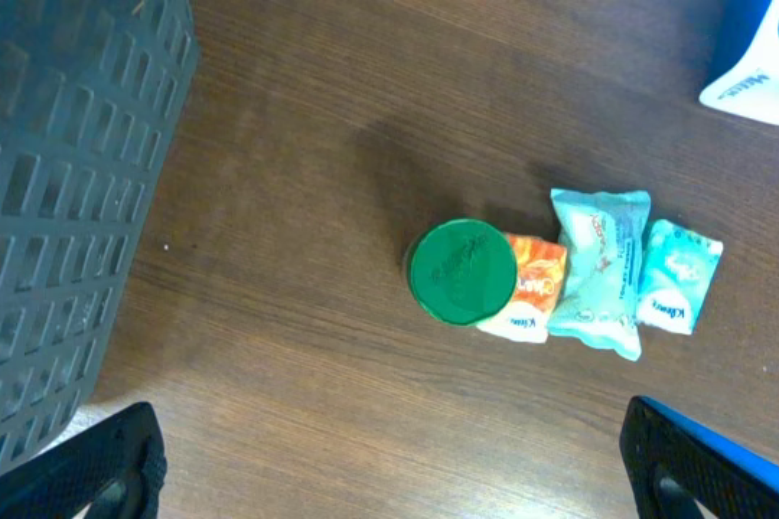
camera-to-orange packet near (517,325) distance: 33.9 cm.
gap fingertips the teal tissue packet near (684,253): 32.9 cm.
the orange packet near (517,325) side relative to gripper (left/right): Right.
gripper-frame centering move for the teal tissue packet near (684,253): 21.3 cm right and 7.3 cm down.
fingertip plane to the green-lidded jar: 18.4 cm.
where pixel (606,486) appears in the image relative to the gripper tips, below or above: Below.
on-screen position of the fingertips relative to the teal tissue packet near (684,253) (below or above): Below.
